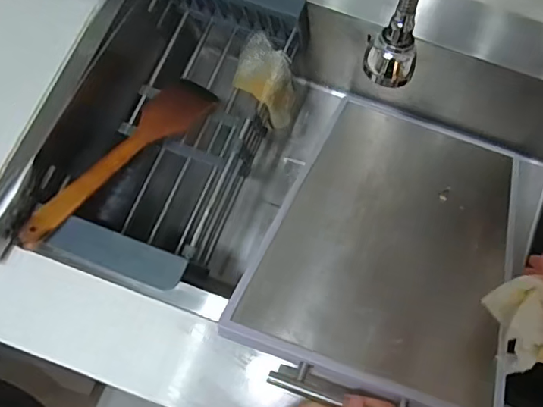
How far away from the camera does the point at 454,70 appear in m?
0.676

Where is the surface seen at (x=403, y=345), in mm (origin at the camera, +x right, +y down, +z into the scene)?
(133, 145, 491)

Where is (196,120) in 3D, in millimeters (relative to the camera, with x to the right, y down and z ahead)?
(-91, -106, 649)

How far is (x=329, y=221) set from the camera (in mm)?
565

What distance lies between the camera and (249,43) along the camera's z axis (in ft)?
2.216

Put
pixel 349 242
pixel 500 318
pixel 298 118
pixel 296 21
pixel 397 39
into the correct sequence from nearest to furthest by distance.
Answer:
1. pixel 397 39
2. pixel 500 318
3. pixel 349 242
4. pixel 296 21
5. pixel 298 118

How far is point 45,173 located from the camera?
1.918ft

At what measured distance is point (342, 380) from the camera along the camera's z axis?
47.3cm

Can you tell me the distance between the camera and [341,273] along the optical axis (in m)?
0.527

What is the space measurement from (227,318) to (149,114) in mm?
273

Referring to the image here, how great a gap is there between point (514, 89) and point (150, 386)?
0.588 m

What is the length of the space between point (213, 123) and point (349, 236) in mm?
230

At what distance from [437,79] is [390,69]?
35.2cm

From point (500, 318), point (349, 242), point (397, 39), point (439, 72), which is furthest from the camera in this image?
point (439, 72)

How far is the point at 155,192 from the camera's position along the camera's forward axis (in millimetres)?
633

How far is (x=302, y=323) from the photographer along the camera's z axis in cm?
49.3

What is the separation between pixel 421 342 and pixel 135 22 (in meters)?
0.504

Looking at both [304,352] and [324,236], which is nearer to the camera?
[304,352]

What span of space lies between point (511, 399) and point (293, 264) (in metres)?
0.254

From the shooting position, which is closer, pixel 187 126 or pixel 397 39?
pixel 397 39

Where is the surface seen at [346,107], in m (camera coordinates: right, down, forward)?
(0.111, -0.142, 0.719)

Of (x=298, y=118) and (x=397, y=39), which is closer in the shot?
(x=397, y=39)

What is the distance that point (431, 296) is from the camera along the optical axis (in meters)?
0.519
